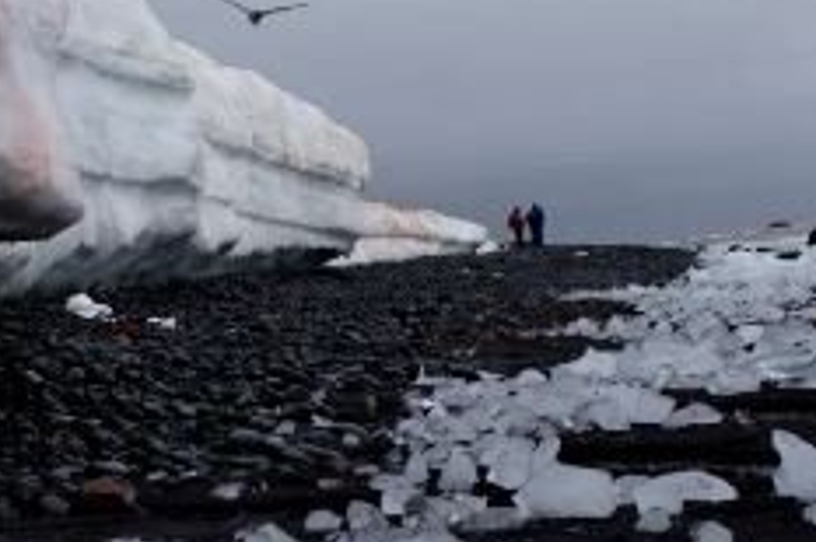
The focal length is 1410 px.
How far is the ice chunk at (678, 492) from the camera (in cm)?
388.3
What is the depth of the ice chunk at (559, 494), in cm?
381.4
